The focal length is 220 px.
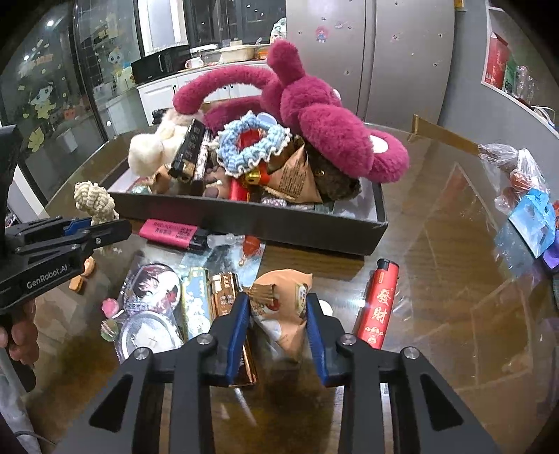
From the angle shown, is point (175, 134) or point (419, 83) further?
point (419, 83)

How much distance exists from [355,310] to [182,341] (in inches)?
4.91

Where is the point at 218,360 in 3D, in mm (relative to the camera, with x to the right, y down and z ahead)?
(-21, 44, 68)

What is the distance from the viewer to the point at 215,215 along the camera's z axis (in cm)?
16.9

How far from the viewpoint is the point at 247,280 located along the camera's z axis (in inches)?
6.48

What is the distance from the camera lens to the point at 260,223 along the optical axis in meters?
0.16

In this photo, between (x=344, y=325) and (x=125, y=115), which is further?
(x=125, y=115)

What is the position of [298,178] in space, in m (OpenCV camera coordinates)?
(0.019, -0.053, 0.176)

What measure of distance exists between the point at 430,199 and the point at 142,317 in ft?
1.09

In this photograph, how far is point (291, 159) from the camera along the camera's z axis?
0.564 feet

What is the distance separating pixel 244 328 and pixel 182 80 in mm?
1882

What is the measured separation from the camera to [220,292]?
0.14 meters

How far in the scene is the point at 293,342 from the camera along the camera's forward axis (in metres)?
0.11

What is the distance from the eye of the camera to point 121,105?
1308mm

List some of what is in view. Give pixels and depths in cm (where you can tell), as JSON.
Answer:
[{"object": "orange snack packet", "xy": [283, 307], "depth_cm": 11.4}, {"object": "red lighter", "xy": [379, 304], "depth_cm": 13.3}, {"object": "picture card", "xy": [153, 286], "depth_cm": 14.9}, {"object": "blue box", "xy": [535, 216]}, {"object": "pink lighter", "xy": [171, 233], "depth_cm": 18.1}]

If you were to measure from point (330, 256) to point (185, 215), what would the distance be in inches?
5.17

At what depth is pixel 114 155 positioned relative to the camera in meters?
0.35

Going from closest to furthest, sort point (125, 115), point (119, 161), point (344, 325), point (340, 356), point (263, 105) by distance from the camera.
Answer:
point (340, 356), point (344, 325), point (263, 105), point (119, 161), point (125, 115)
